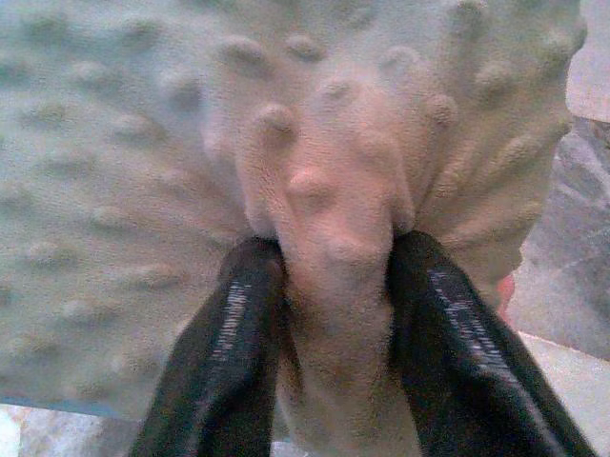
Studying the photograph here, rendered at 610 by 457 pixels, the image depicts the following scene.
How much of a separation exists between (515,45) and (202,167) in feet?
0.264

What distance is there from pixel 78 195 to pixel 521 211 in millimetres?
115

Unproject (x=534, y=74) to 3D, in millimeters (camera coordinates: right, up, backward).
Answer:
(56, 37, -96)

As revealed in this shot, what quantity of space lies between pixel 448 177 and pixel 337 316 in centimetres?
4.4

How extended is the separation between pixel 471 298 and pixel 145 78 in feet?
0.284

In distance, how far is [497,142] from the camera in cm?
9.8

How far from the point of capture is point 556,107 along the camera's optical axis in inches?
3.99

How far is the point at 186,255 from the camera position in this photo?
0.100 meters

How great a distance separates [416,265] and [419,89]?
41 millimetres

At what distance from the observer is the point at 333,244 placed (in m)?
0.081

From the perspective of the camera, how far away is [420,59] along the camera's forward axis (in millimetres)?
90

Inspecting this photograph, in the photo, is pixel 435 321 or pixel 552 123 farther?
pixel 552 123

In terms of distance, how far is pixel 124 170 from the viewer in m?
0.097

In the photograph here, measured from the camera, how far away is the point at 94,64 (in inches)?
3.75

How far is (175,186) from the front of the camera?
0.317ft

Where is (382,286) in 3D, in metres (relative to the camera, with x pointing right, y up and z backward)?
(0.016, -0.013, -0.083)

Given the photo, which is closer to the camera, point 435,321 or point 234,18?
point 435,321

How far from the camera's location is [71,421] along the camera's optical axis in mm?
493

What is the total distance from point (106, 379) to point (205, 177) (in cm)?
5.8

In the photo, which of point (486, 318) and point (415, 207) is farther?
point (415, 207)

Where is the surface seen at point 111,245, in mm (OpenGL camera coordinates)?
(-49, -5, -98)
